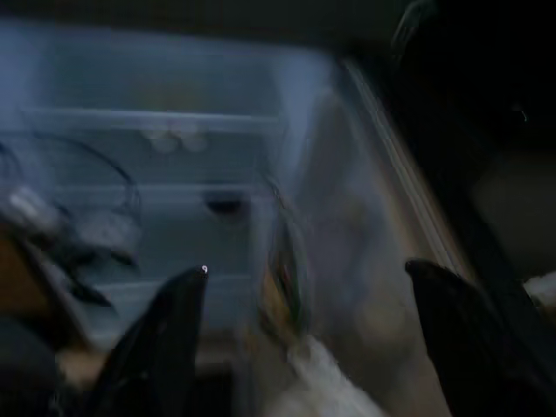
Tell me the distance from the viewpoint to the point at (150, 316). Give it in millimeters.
82
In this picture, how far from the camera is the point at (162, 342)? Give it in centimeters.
7.8
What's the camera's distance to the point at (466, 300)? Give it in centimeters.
8.3
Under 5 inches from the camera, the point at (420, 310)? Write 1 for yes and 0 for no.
1
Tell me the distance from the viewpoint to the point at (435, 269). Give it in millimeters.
97
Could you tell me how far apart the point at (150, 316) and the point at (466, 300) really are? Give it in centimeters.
7.4
